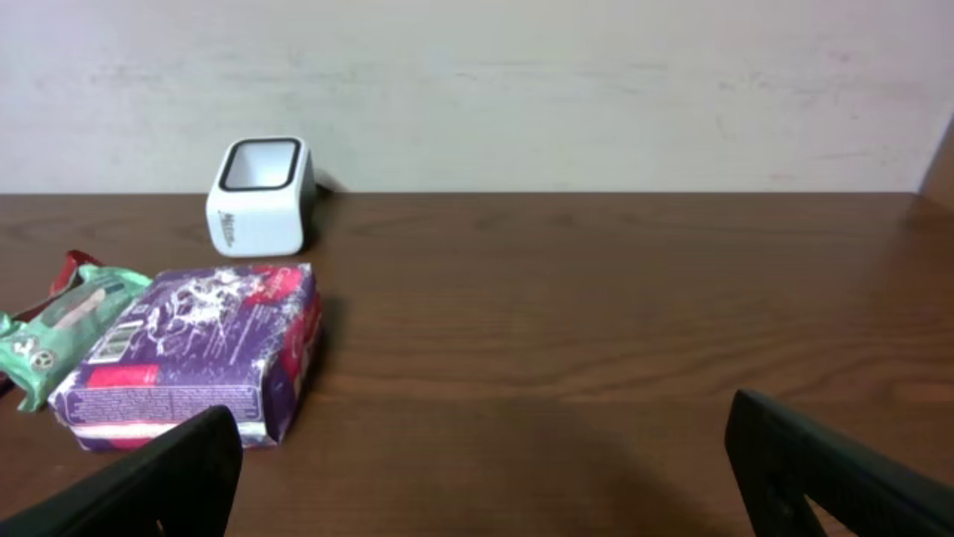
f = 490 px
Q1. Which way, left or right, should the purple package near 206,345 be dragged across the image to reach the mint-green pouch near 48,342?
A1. Left

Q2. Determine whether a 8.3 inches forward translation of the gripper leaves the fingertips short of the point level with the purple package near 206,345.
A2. No

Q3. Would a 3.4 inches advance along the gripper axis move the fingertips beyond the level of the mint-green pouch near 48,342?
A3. No

